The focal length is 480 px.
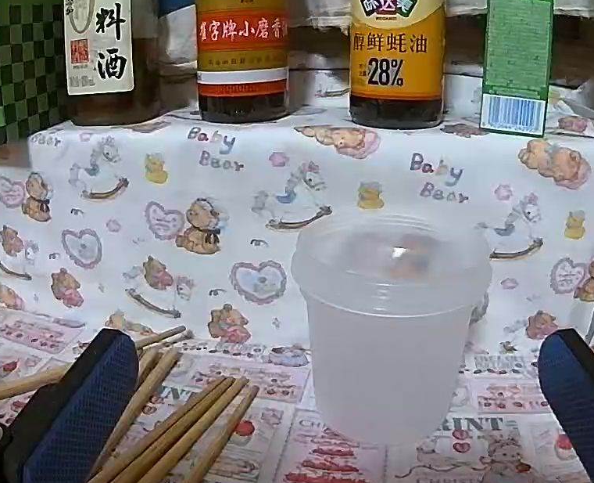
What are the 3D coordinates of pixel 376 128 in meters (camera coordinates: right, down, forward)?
(0.047, -0.067, 0.277)

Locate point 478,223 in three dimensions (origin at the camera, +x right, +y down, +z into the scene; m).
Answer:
(0.108, -0.009, 0.271)

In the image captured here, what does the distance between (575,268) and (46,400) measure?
0.993ft

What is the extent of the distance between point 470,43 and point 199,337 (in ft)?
1.010

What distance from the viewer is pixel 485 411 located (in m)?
0.254

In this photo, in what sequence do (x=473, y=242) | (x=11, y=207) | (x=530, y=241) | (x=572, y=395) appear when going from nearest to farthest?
(x=572, y=395) → (x=473, y=242) → (x=530, y=241) → (x=11, y=207)

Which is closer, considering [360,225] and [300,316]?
[360,225]

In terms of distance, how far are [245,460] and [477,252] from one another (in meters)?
0.161

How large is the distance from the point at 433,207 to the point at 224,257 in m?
0.135

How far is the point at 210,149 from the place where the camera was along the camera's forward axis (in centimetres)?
28.2

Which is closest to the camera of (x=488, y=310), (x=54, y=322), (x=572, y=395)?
(x=572, y=395)

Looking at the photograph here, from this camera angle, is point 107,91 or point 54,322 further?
point 54,322

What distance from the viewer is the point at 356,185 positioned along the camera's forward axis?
0.908 feet

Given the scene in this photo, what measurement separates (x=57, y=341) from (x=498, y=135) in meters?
0.336

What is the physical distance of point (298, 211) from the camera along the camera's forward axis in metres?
0.291

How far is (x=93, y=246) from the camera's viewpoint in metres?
0.323

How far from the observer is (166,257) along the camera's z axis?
317mm

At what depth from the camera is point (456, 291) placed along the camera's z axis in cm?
19.9

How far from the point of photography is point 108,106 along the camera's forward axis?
0.315 metres

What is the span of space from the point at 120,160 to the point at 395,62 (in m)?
0.183

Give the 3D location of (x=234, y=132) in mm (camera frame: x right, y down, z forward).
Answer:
(-38, -64, 279)

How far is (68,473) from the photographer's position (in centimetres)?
7.1

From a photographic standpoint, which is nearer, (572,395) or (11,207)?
(572,395)
